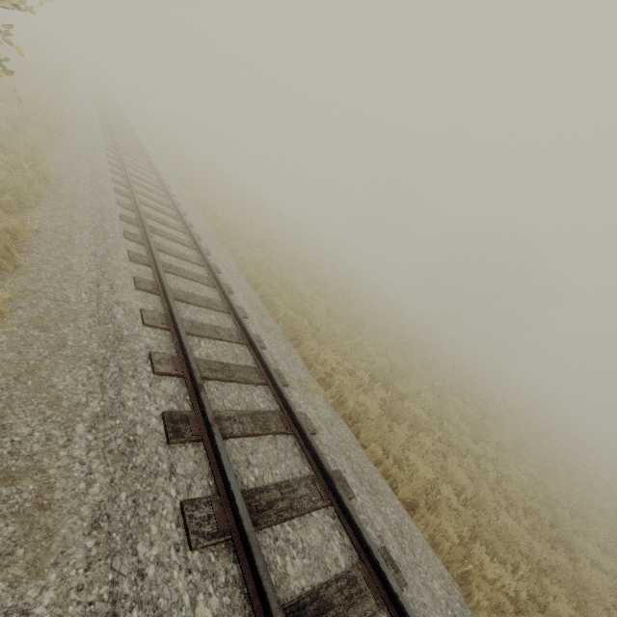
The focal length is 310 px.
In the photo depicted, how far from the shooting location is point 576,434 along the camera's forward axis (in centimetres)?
3008

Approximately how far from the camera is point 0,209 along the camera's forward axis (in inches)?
227

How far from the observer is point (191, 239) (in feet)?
30.9

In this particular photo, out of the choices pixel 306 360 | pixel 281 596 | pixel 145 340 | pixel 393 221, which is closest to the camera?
pixel 281 596

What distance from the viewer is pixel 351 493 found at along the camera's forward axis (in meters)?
4.42

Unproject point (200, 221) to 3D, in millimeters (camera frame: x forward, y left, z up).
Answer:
(12883, 4529, 3643)

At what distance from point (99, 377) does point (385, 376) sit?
330 inches

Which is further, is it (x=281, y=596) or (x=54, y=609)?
(x=281, y=596)

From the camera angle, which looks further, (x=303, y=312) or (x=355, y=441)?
(x=303, y=312)

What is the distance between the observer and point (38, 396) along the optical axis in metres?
3.18

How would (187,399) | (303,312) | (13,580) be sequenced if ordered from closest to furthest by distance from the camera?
1. (13,580)
2. (187,399)
3. (303,312)

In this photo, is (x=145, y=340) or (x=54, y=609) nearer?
(x=54, y=609)

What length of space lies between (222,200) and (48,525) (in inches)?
846

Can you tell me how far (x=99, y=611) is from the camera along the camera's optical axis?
221 cm

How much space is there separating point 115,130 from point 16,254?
17011mm

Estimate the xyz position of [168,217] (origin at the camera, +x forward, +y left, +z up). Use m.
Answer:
(10.20, 4.64, 3.01)

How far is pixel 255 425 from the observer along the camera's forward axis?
4.41 meters

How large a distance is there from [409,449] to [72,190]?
1080 centimetres

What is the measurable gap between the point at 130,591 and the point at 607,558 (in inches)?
541

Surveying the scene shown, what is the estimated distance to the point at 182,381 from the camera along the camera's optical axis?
4.36 m

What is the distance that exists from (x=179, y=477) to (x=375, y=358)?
8977mm

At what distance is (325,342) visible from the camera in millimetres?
10469

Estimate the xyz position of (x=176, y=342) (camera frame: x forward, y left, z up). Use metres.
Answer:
(4.86, 2.07, -0.54)
